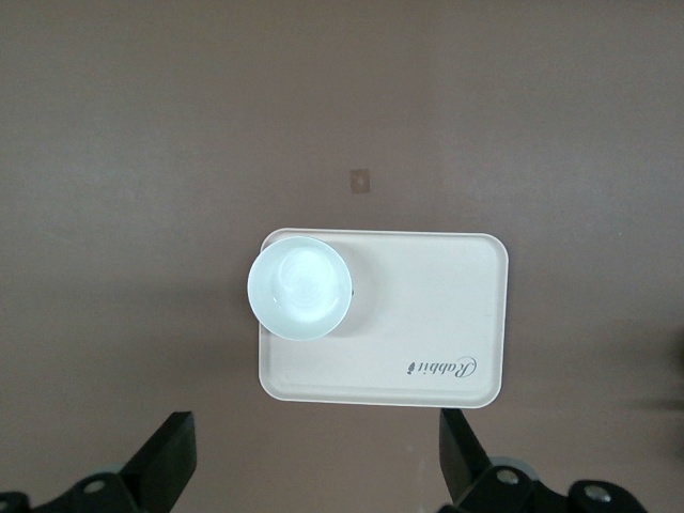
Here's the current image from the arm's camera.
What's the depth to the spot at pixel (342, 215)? About 0.517 m
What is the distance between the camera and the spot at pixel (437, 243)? About 0.513 m
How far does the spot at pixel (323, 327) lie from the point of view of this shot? About 0.494 m
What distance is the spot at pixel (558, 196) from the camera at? About 0.504 m
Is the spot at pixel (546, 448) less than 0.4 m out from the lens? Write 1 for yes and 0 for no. 0
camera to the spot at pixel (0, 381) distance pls About 0.551 m
